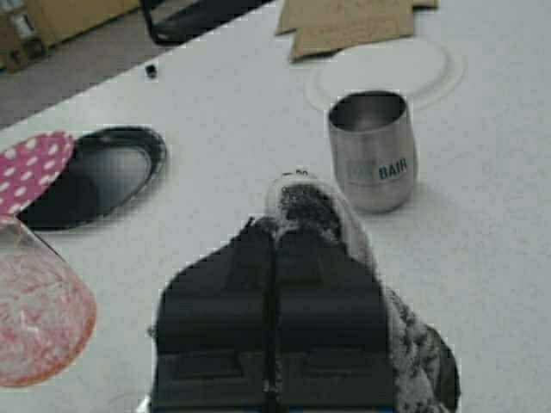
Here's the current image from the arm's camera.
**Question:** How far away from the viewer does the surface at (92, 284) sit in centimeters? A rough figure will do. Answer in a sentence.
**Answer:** The surface at (92, 284) sits 57 cm from the camera.

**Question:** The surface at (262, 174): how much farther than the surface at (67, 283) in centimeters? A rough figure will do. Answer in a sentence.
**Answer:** The surface at (262, 174) is more remote from the camera than the surface at (67, 283) by 29 cm.

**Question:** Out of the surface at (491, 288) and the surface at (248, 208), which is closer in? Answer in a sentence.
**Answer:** Between the surface at (491, 288) and the surface at (248, 208), the one that comes first in depth is the surface at (491, 288).

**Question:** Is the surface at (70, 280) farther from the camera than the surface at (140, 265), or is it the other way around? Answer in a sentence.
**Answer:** Ranking the surface at (70, 280) and the surface at (140, 265) by depth, the farther comes out as the surface at (140, 265).

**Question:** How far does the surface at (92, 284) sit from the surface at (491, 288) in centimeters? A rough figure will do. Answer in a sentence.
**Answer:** The Euclidean distance from the surface at (491, 288) to the surface at (92, 284) measures 39 cm.

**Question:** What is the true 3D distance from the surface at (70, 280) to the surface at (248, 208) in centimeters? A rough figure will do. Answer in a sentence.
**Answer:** Measured point to point, the surface at (70, 280) and the surface at (248, 208) are 26 cm apart.

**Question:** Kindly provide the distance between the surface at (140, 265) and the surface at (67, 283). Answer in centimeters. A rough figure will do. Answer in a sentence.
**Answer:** The surface at (140, 265) and the surface at (67, 283) sit about 22 cm from each other.

